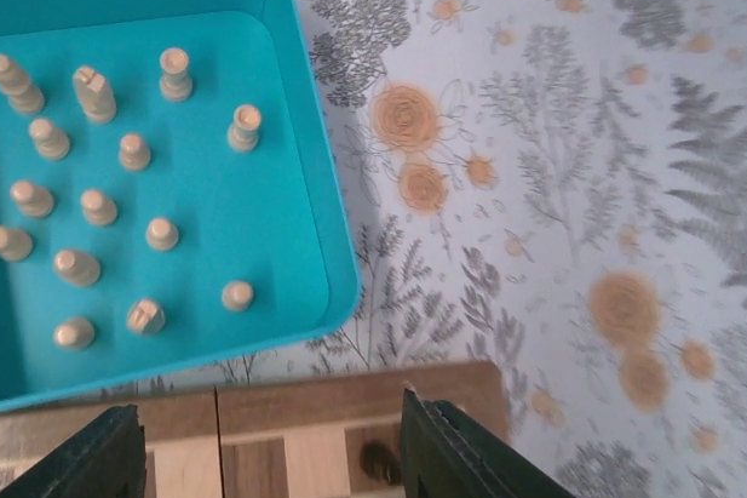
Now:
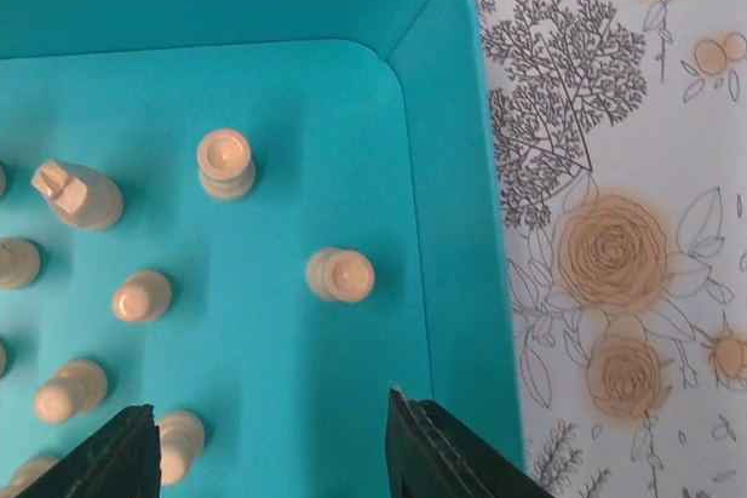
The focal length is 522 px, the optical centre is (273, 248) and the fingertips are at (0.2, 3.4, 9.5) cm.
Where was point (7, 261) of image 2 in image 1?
[55, 136]
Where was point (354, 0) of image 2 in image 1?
out of view
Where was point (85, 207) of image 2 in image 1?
[101, 95]
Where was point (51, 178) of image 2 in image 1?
[85, 73]
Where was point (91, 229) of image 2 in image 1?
[100, 119]
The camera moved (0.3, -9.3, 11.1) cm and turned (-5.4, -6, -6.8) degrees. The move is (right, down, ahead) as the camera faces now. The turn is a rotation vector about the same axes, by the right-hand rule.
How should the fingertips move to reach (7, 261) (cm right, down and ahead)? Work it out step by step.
Match in image 1: (55, 136)
Lens distortion: small
Without the rotation = (55, 136) rotated by (5.4, 6, 6.8) degrees = (129, 67)
Shift in y = 67 - 261 = -194 px
Pixels from centre = 67 - 248 = -181 px
Depth = (focal length × move down - pixels from centre × move ahead) / shift = (522 × (-9.3) - (-181) × 11.1) / (-194) = (-4854.6 - (-2009.1)) / (-194) = -2845.5 / (-194) = 14.7 cm
Right of the camera = (x - centre x) × depth / focal length = (7 - 273) × 14.7 / 522 = -7.5 cm
Down from the camera = (y - centre y) × depth / focal length = (261 - 248) × 14.7 / 522 = 0.4 cm
Offset = (right, down, depth) - fingertips = (-7.5, 0.4, 14.7) - (0.2, 3.4, 9.5) = (-7.7, -3.0, 5.2) cm
If I closed now, would that point be between the fingertips? no
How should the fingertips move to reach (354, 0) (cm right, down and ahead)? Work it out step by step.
Match in image 1: out of view, so can't triangulate
Depth by eye ≈ 13.7 cm
Right of the camera = (x - centre x) × depth / focal length = (354 - 273) × 13.7 / 522 = 2.1 cm
Down from the camera = (y - centre y) × depth / focal length = (0 - 248) × 13.7 / 522 = -6.5 cm
Offset = (right, down, depth) - fingertips = (2.1, -6.5, 13.7) - (0.2, 3.4, 9.5) = (1.9, -9.9, 4.2) cm
If I closed now, would that point be between the fingertips? no
